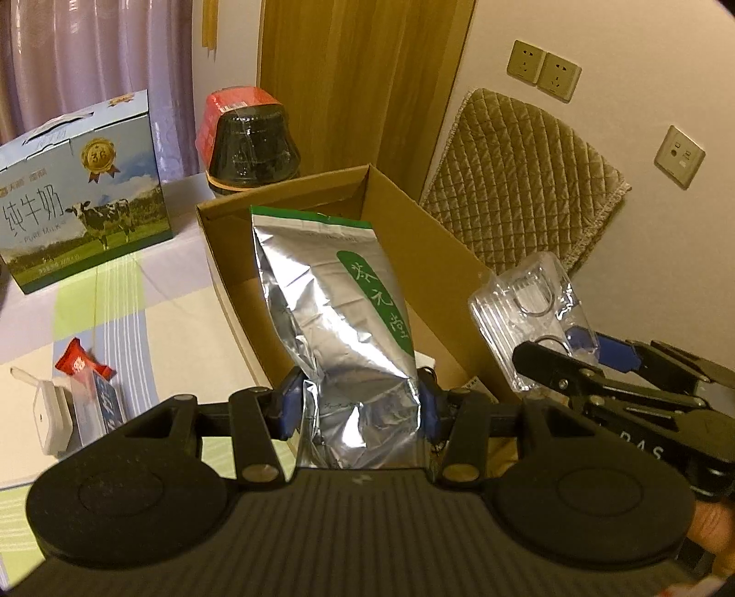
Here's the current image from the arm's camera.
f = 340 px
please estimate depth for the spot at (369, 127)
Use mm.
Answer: It's 719 millimetres away.
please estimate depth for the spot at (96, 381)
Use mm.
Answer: It's 246 millimetres away.
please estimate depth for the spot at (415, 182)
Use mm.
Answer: It's 954 millimetres away.
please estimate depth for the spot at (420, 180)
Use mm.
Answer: It's 958 millimetres away.
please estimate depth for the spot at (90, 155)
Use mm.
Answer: It's 286 millimetres away.
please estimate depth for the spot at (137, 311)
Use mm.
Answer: It's 361 millimetres away.
